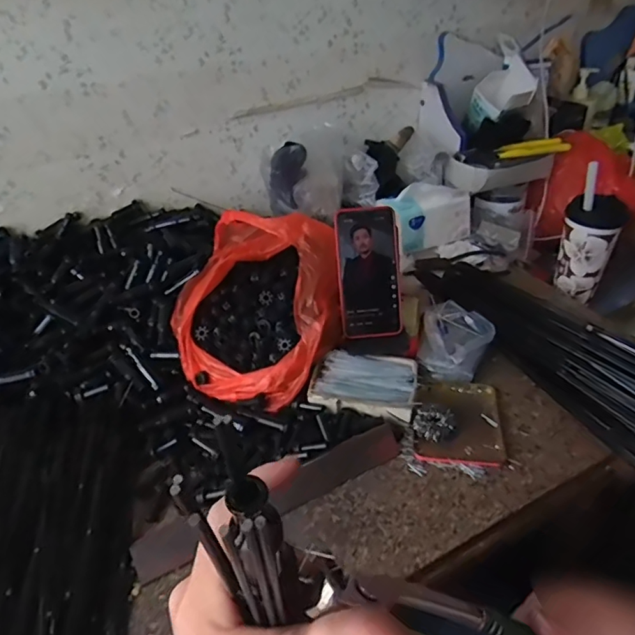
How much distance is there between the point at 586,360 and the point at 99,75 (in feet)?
2.51

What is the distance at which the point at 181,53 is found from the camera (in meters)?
0.75

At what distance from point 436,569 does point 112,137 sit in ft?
2.40

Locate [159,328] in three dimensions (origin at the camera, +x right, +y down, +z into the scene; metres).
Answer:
(-0.210, 0.015, 0.680)

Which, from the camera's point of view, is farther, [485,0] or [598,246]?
[485,0]

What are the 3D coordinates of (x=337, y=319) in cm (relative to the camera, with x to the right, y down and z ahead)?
(2.6, 0.2, 64.2)

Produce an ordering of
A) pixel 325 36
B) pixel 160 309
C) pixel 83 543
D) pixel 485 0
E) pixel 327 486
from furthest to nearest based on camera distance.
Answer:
1. pixel 485 0
2. pixel 325 36
3. pixel 160 309
4. pixel 327 486
5. pixel 83 543

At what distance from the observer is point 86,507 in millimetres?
508

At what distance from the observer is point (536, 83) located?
0.90 m

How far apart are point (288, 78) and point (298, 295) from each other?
43.0 centimetres

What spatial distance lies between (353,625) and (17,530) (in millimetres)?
433

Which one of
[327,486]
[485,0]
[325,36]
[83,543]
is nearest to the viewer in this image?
[83,543]

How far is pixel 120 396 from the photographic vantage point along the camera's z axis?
636mm

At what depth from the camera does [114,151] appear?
0.79m

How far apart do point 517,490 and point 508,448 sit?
51 millimetres

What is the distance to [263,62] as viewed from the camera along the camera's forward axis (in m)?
0.81

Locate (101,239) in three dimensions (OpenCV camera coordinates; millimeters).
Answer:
(-331, -120, 779)

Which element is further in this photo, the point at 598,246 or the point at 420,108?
the point at 420,108

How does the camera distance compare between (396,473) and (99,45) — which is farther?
(99,45)

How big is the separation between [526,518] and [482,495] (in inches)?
1.91

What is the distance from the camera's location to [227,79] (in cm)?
79.6

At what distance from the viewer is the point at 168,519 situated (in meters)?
0.53

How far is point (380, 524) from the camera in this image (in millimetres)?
507
